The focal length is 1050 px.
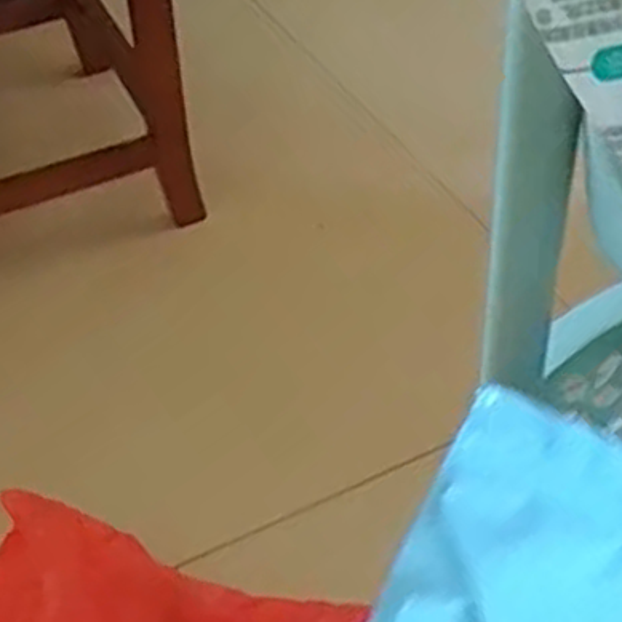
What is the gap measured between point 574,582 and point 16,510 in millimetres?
584

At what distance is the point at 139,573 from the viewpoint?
851 mm

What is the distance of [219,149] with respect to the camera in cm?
135.7

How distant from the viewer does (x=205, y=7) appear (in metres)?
1.559

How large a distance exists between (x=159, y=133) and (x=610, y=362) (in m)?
0.728

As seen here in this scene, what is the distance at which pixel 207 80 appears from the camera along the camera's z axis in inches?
53.50

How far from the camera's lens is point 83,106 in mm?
1530

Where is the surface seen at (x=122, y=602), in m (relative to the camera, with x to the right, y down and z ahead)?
(-0.150, 0.230, 0.837)

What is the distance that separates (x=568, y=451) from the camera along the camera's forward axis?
39.7 cm

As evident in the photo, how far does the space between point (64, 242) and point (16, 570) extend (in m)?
0.453

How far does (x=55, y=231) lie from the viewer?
1.166 meters

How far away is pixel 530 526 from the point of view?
1.288 feet

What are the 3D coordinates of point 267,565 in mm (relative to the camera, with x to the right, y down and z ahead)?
(-39, 224, 936)

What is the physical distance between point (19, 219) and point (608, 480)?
88.3cm

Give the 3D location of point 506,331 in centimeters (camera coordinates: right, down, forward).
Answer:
(8.2, 0.8, 44.8)

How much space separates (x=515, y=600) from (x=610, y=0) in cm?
23.2

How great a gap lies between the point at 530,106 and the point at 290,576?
657mm

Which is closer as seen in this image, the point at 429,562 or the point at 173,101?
the point at 429,562

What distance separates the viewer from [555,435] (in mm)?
402
